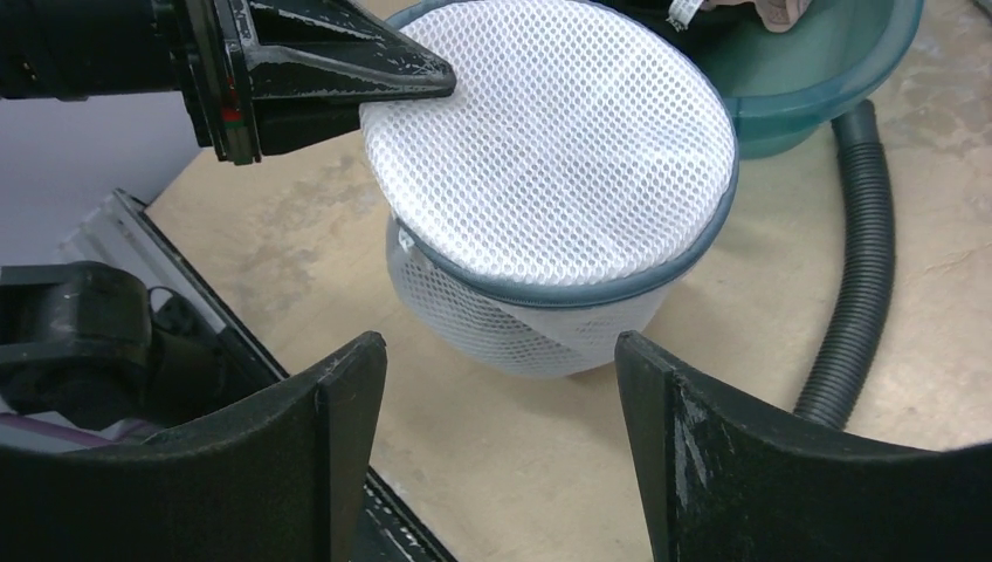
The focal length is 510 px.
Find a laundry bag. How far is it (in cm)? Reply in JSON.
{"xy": [556, 175], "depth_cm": 19.9}
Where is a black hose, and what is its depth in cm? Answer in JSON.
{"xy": [828, 398], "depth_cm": 26.0}
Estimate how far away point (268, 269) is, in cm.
44.5
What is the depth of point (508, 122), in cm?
21.0
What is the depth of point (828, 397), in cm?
26.1
